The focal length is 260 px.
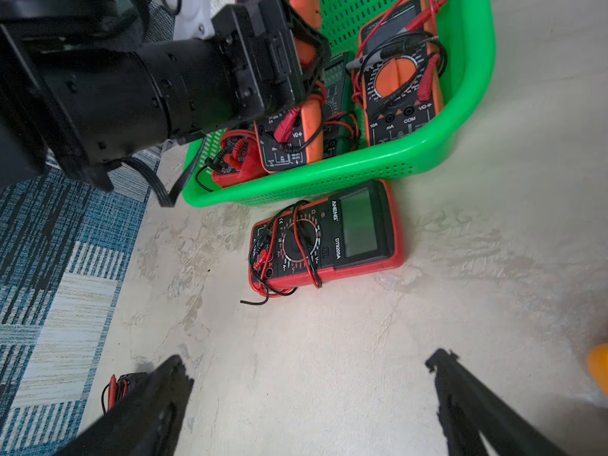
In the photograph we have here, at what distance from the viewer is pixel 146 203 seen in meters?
0.762

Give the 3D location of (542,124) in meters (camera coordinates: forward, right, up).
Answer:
(0.218, 0.208, 0.084)

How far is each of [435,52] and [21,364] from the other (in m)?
0.880

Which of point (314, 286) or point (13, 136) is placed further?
point (314, 286)

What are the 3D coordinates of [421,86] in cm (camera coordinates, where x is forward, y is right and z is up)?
(24.5, 11.4, 12.8)

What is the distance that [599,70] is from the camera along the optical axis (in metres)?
0.206

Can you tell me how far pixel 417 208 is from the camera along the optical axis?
0.859 ft

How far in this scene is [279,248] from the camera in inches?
12.13

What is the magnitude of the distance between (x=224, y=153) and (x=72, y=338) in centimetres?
61.1

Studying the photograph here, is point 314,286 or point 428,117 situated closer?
point 428,117

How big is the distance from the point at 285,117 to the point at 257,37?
0.074 m

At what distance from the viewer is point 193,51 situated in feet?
0.569

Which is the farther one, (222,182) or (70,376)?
(70,376)

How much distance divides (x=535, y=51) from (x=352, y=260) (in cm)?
25.4

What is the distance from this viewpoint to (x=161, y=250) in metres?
0.569

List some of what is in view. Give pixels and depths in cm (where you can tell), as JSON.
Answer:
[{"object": "basket", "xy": [324, 178]}, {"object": "red-cased multimeter", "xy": [324, 240], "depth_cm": 27.6}, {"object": "orange-cased multimeter", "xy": [294, 140], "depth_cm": 25.2}]

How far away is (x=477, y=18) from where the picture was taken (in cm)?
17.6

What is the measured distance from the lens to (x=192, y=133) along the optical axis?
0.192 metres
